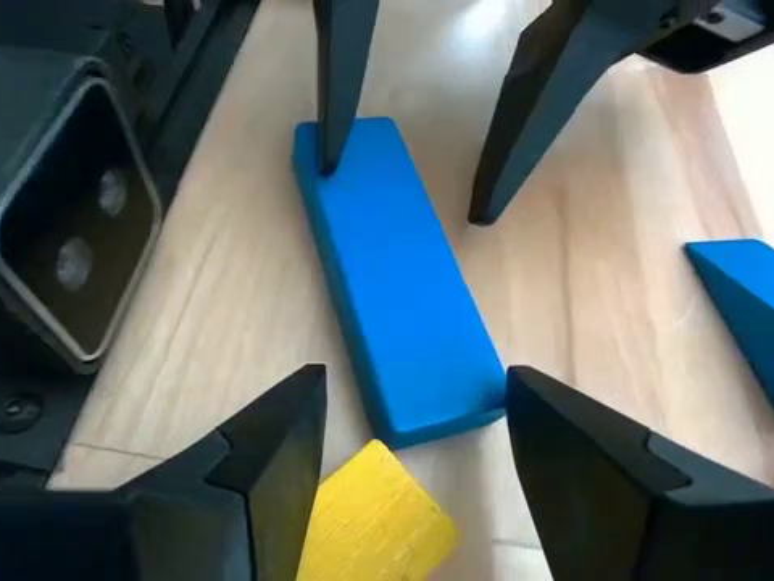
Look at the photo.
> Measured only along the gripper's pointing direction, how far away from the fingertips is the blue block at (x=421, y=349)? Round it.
1 centimeter
